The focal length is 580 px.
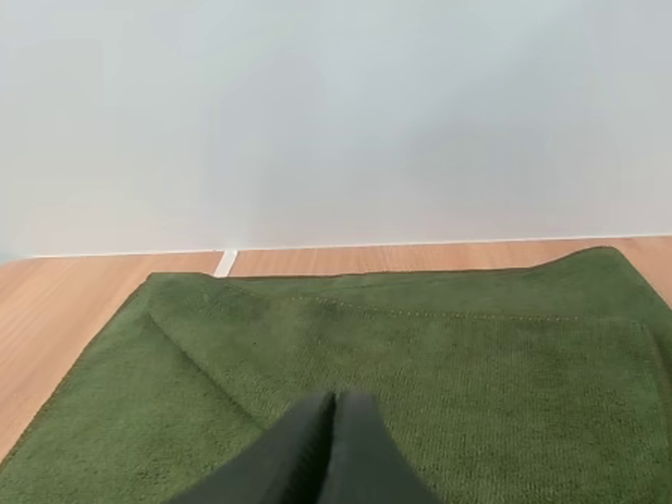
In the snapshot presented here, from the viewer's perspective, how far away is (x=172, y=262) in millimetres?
503

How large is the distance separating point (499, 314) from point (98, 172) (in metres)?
0.34

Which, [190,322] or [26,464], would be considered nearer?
[26,464]

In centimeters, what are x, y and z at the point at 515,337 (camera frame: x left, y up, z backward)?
(-11.5, -5.5, -36.1)

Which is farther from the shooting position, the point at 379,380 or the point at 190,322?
the point at 190,322

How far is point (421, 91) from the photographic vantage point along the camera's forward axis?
0.43 m

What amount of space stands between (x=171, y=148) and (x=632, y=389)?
373mm

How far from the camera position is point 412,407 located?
316 mm

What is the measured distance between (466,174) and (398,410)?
219 millimetres

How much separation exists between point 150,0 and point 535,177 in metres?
0.31

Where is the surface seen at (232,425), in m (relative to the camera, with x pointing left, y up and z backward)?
(0.055, -0.094, -0.320)

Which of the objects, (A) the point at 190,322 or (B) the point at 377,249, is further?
(B) the point at 377,249

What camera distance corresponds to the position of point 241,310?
42.1 cm

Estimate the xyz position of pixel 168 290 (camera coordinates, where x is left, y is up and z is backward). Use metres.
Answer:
(0.125, -0.030, -0.454)

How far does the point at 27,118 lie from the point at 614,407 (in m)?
0.46

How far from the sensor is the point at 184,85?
44.7cm

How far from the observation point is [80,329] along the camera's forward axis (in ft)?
1.39

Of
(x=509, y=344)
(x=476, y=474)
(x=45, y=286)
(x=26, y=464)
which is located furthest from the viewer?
(x=45, y=286)

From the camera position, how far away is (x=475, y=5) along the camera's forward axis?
39.7 cm

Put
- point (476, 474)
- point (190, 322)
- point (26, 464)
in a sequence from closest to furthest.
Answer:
1. point (476, 474)
2. point (26, 464)
3. point (190, 322)

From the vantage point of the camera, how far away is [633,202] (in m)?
0.46

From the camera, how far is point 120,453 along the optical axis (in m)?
0.31

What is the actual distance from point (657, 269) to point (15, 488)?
0.43 meters
